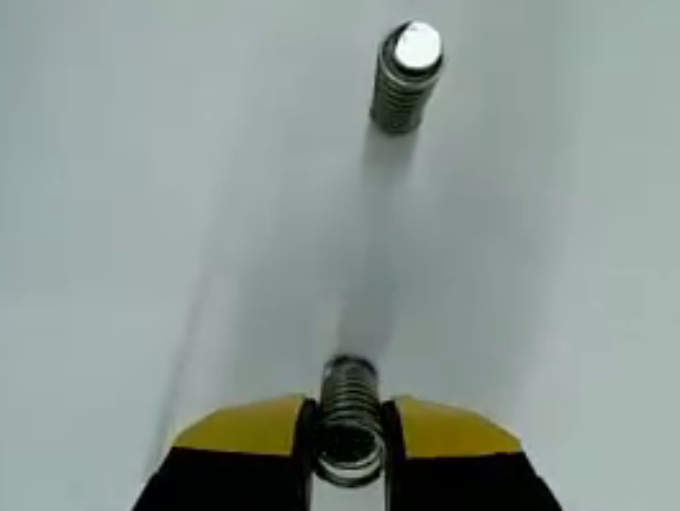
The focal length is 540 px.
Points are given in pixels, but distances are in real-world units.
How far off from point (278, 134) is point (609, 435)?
0.151m

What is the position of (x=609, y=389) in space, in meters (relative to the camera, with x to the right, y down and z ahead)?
(0.090, 0.048, 0.164)

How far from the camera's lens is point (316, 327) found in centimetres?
16.6

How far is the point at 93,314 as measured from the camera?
0.167m

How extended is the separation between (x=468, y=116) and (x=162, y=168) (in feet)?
0.328

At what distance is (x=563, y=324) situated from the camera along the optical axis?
16.5 centimetres

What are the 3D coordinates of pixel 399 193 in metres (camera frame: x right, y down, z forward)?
(0.018, -0.019, 0.166)

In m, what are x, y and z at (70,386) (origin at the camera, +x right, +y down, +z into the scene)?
(-0.091, 0.048, 0.167)

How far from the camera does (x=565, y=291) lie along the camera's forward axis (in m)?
0.165

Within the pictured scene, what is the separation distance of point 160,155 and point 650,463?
202 mm

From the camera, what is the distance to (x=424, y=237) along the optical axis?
16.6cm

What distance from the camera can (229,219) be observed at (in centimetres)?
16.7

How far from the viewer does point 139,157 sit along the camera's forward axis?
168 millimetres

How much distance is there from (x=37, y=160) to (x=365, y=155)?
0.377ft

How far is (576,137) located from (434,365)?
0.087m

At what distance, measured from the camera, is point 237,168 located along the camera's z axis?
16.7 cm

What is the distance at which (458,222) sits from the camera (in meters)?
0.166

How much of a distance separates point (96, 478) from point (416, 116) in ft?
0.532
